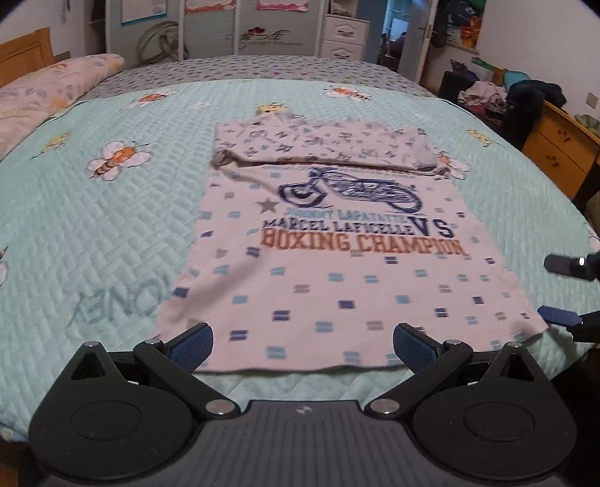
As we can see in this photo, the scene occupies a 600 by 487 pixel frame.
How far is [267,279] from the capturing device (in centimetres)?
23.9

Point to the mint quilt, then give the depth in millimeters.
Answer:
(94,232), 261 millimeters

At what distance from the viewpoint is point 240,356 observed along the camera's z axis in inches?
7.35

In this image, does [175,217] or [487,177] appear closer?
[175,217]

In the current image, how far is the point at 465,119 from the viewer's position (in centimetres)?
74.6

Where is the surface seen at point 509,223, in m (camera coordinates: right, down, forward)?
(0.334, -0.059, 0.362)

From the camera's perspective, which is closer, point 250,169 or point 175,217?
point 175,217

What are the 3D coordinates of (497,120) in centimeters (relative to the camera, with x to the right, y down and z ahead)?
(120.7, -86.9, 127.9)

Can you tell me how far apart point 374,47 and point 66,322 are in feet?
16.24

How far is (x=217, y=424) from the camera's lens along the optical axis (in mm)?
52

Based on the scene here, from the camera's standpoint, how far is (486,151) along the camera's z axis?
56.1 centimetres

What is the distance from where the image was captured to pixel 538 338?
0.713ft

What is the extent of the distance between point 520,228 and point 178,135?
0.61m

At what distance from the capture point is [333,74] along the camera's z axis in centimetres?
95.1

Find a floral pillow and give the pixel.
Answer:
(49, 90)

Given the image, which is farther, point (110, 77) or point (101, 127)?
point (110, 77)

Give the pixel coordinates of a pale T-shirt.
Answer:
(319,270)

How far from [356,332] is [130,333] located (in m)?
0.18

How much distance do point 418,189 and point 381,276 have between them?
0.621 ft

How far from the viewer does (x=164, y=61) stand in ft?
5.67

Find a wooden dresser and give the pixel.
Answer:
(555, 150)
